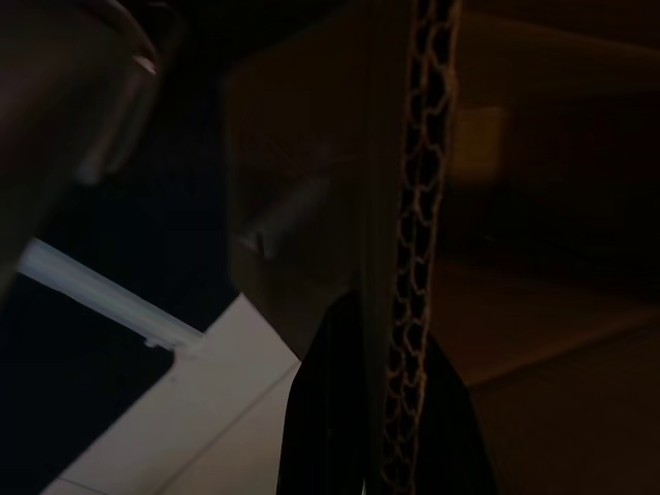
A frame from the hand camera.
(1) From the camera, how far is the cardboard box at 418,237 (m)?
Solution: about 0.068 metres
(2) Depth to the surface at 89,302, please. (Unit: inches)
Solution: about 21.9 inches
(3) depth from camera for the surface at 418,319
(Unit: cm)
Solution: about 6.8 centimetres
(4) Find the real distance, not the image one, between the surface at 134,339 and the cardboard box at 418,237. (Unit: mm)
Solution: about 620 millimetres
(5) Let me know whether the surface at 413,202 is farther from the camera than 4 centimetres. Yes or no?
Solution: yes
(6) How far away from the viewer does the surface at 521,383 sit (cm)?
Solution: about 18.2 centimetres
